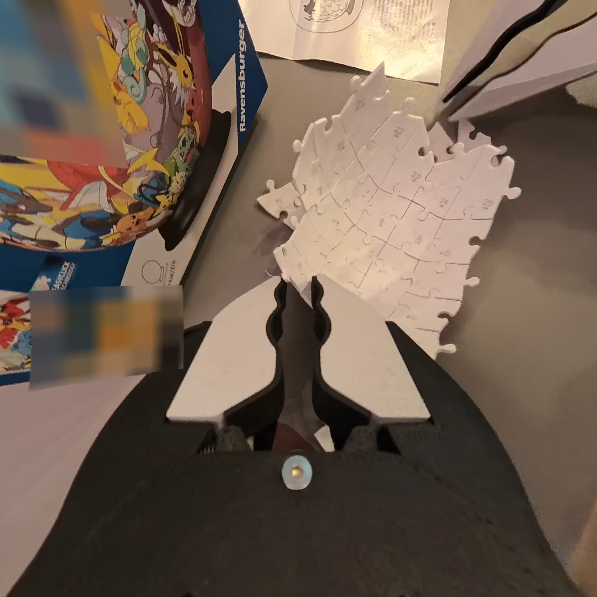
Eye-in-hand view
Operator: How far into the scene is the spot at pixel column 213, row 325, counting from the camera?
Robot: Approx. 9.1 cm.
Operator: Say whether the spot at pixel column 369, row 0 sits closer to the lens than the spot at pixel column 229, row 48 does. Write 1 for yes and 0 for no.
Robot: 0
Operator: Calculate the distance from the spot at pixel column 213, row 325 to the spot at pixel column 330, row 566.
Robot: Approx. 7.1 cm.
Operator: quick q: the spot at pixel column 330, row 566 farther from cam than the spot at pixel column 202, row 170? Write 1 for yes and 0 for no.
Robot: 0
